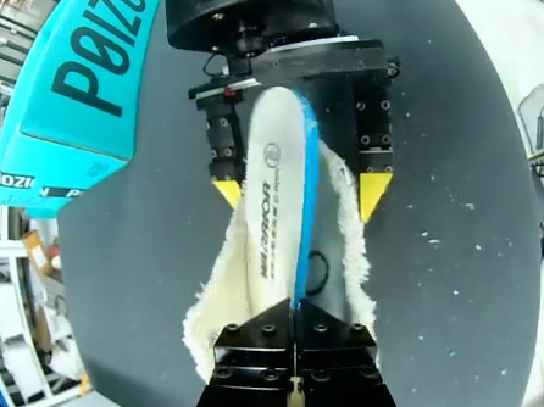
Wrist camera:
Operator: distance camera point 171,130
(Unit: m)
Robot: around 0.256 metres
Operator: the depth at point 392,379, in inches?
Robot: around 6.1 inches
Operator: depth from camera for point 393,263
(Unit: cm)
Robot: around 16.7 centimetres
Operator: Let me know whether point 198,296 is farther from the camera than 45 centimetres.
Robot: no
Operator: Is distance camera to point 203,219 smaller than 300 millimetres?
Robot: yes
